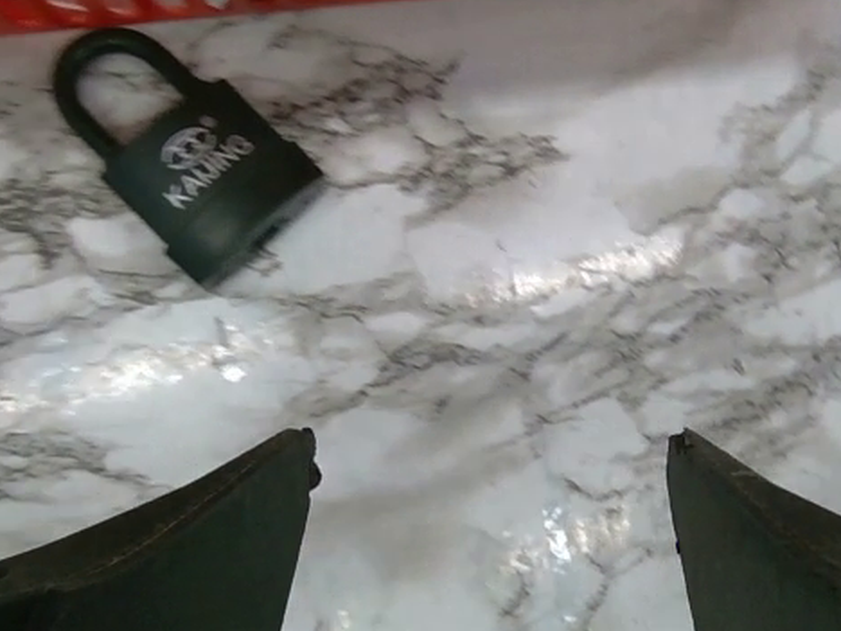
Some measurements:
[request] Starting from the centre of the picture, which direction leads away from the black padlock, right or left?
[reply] Right.
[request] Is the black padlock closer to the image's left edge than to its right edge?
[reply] Yes.
